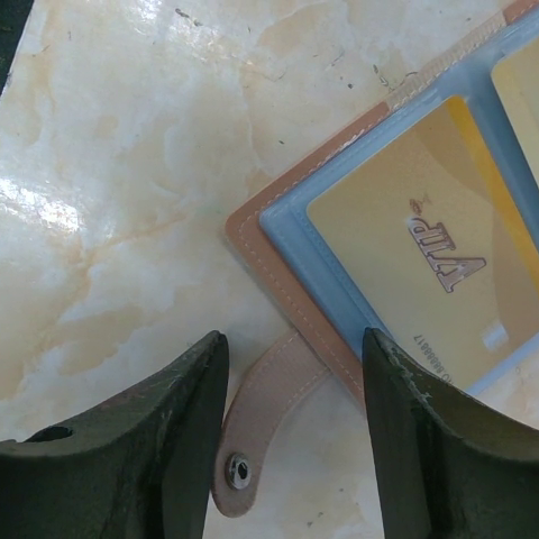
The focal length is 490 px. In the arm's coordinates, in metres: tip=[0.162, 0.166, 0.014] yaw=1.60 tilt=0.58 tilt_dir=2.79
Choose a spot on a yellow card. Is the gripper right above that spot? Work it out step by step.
Yellow card: pixel (417, 219)
Where the gripper would land: (290, 333)
Error right in the image ≈ 0.035 m
Error up in the image ≈ 0.037 m
Image right, in the arm's axes = (cos(yaw), sin(yaw)) = (cos(1.60), sin(1.60)) = (-0.029, 1.000)
Image up, in the arm's axes = (-sin(yaw), cos(yaw)) = (-1.000, -0.029)
Move = error right × image right + error up × image up = 0.035 × (-0.029, 1.000) + 0.037 × (-1.000, -0.029) = (-0.038, 0.034) m
Target = tip + move = (0.162, 0.166) + (-0.038, 0.034) = (0.124, 0.200) m
Length of the move = √((-0.038)² + 0.034²) = 0.051 m
Lined up (within 0.02 m)? 0.051 ≥ 0.02, so no
